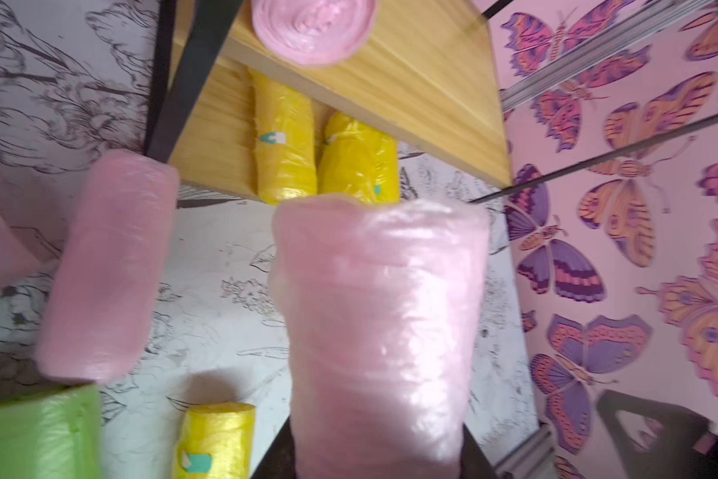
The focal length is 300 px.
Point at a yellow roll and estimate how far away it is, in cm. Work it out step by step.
Pixel: (285, 148)
Edge pixels: (257, 137), (313, 134)
Size in pixels = sqrt((313 - 257)**2 + (137 - 134)**2) = 56 px
Physical size ~ 5.2 cm
Distance from the camera = focal length * physical size / size in pixels = 300 * 5.2 / 56 = 27.9 cm
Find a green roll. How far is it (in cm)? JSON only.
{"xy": [33, 439], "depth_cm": 15.1}
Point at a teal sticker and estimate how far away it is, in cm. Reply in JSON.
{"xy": [197, 463], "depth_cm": 19.9}
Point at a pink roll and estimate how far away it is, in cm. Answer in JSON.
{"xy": [100, 305], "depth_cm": 18.2}
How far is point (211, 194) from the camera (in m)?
0.275
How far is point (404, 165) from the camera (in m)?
0.487
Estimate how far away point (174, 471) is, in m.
0.201
